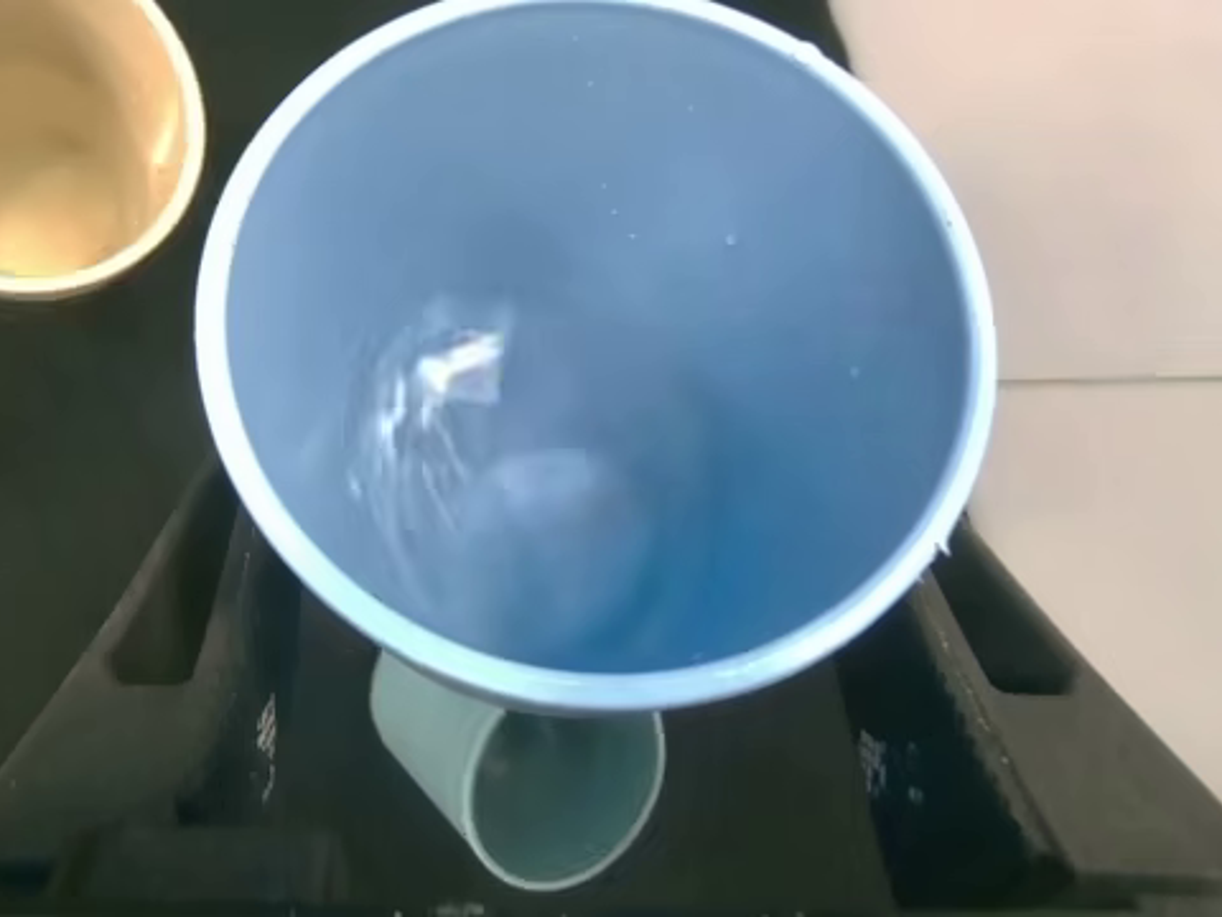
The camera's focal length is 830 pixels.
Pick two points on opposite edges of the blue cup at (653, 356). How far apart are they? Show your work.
True size: about 7.5 cm
Edge pixels: (199, 356), (994, 356)
Size in the image = 994 - 199 = 795 px
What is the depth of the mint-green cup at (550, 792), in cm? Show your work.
True size: about 8.6 cm
Edge pixels: (397, 758), (648, 814)
Size in the image = sqrt((648 - 397)^2 + (814 - 758)^2) = 257 px
Depth = focal length * true size / size in the image = 830 * 8.6 / 257 = 27.8 cm
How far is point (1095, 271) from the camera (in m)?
0.397
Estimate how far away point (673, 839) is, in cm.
40.4
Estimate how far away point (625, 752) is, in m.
0.280
